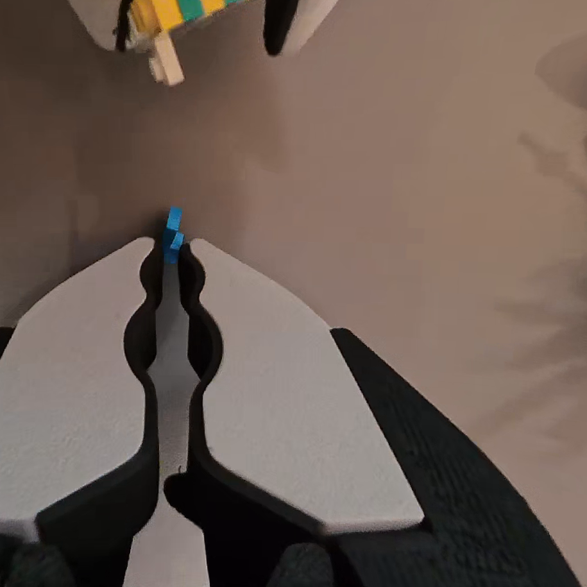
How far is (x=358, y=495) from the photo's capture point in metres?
0.071

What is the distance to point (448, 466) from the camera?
0.078 m

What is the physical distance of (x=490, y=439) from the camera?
190 millimetres

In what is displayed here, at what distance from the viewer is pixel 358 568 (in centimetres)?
6.3

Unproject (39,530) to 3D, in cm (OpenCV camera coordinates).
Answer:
(-3.1, 2.9, 5.9)

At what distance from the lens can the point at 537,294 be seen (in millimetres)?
182

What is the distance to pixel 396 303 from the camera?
0.169m

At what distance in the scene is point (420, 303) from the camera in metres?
0.171

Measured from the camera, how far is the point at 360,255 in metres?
0.161

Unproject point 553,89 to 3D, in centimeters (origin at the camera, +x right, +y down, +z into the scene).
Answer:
(7.0, -5.9, 16.6)

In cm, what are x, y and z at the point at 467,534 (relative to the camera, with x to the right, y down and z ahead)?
(2.0, 2.9, 7.0)

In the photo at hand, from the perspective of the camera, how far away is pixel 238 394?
0.270ft
